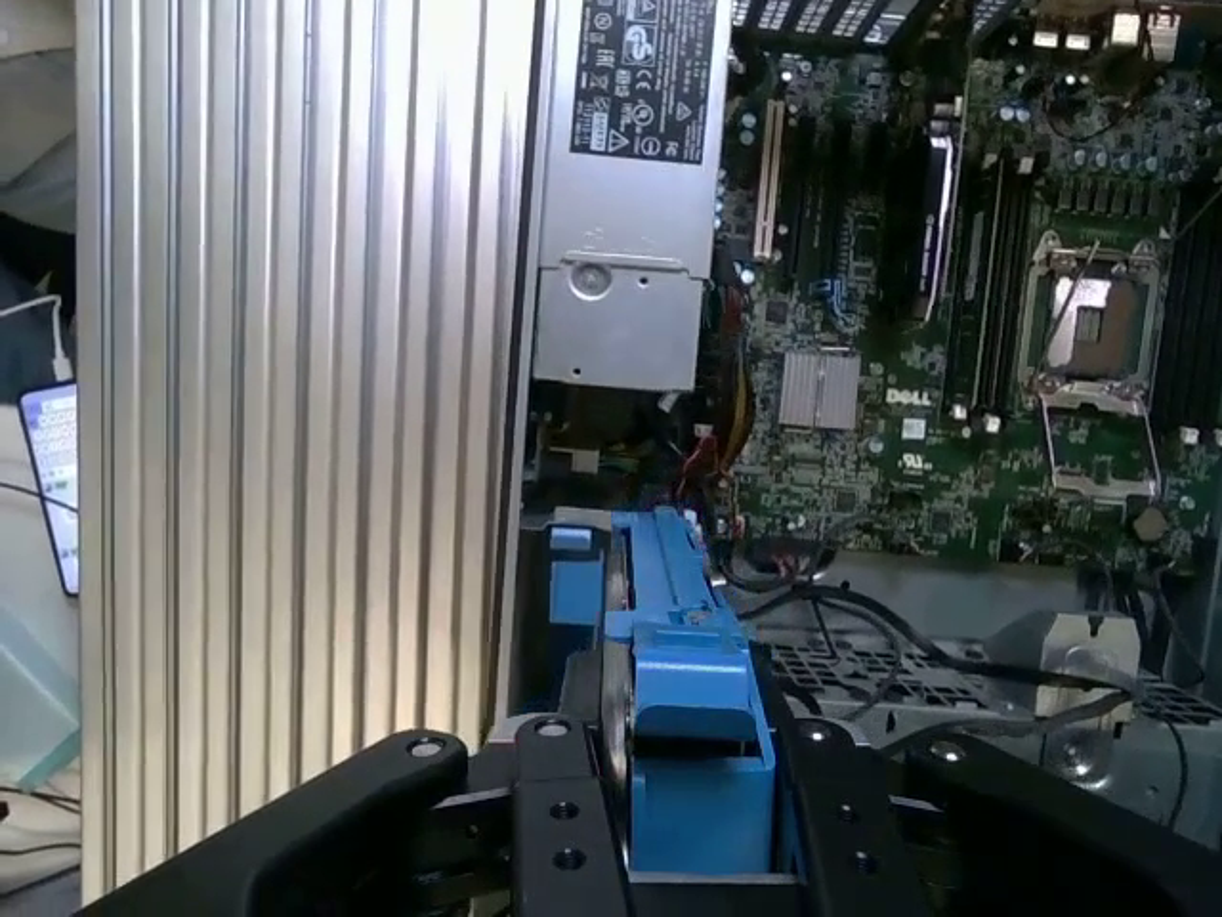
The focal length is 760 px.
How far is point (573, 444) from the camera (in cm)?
36.7
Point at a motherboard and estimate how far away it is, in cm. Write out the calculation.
Location: (969, 237)
Endpoints: (969, 39), (969, 560)
Apparent size = 560 - 39 = 521 px
Actual size ~ 28.2 cm
Depth = focal length * actual size / apparent size = 760 * 28.2 / 521 = 41.1 cm
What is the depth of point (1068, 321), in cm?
43.6
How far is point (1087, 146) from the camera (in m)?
0.426
